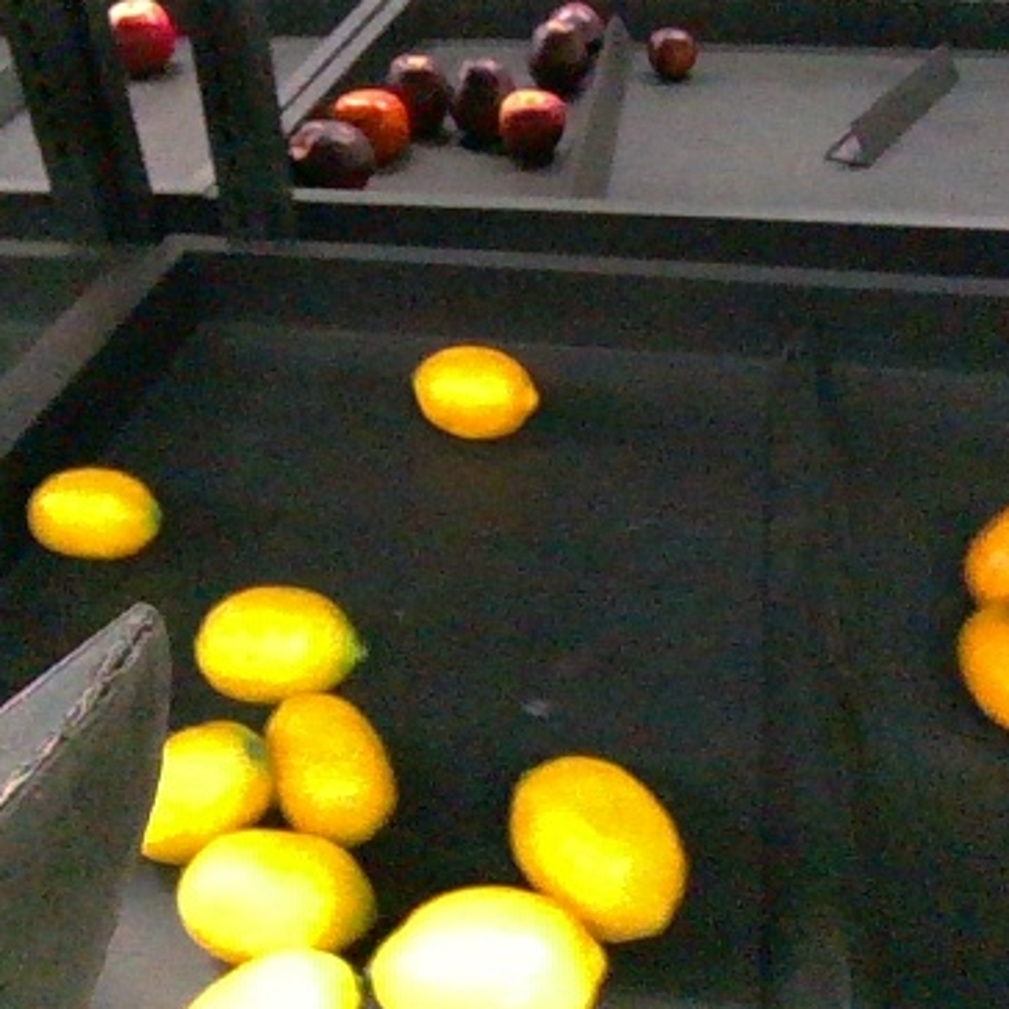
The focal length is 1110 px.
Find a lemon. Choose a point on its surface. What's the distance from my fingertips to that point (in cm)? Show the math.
Where the fingertips would meet: pixel (617, 654), depth ≈ 10.0 cm
Lemon: pixel (594, 838), depth ≈ 47.7 cm
Ahead = object depth - fingertip depth = 47.7 - 10.0 = 37.7 cm
Right of the fingertips ≈ 2.0 cm
Down from the fingertips ≈ 16.5 cm
Straight-line distance = √(ahead² + right² + down²) = √(37.7² + 2.0² + 16.5²) = 41.2 cm
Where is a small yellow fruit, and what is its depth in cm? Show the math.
Pixel: (90, 511)
Opposite edges: (29, 512), (159, 512)
Apparent size = 159 - 29 = 130 px
Physical size ≈ 7.9 cm
Depth = focal length · physical size / apparent size = 1110 · 7.9 / 130 = 67.5 cm
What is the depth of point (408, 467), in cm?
79.8
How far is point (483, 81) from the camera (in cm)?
124.1
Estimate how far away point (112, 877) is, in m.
0.088
